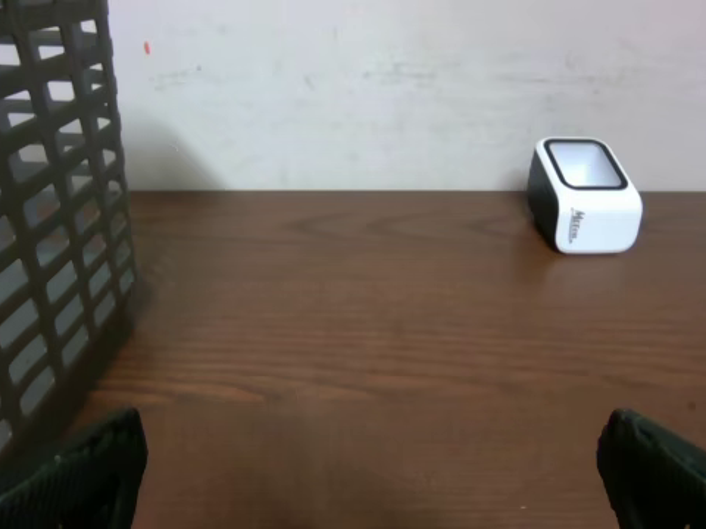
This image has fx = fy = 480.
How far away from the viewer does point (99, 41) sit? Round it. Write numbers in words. twenty-eight centimetres
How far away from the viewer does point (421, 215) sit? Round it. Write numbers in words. fifty-four centimetres
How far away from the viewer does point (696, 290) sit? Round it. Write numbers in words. forty-three centimetres
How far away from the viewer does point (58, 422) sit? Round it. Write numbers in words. twenty-eight centimetres
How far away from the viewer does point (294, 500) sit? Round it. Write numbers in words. twenty-six centimetres
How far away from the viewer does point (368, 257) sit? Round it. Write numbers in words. forty-seven centimetres
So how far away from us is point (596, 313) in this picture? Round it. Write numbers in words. forty centimetres
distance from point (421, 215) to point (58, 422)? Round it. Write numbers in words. thirty-nine centimetres
